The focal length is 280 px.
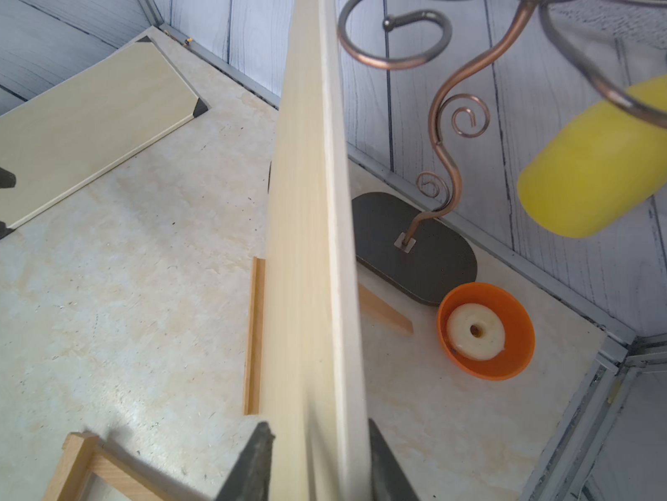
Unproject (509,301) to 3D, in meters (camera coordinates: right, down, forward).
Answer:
(0.218, 0.060, 0.361)

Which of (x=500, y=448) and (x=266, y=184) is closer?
(x=500, y=448)

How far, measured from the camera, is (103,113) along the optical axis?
0.59m

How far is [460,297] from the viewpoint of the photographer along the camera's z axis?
0.38 m

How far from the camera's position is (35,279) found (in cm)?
44.4

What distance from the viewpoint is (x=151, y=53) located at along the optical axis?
66.6cm

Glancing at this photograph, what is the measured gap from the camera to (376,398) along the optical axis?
0.37m

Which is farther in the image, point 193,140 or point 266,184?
point 193,140

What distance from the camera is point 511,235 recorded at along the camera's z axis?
1.400ft

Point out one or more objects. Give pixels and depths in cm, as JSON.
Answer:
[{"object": "orange bowl", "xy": [518, 346], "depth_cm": 35.1}]

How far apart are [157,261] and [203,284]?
9.6 cm

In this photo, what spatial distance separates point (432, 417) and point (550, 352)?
0.591 feet

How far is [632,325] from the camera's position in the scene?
394 millimetres

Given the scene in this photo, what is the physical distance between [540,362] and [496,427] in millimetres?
102

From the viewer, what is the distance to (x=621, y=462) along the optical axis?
1.129 feet

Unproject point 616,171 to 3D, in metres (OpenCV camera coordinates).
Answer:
(0.187, -0.048, 0.201)

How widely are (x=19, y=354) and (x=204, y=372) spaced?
30.4 cm
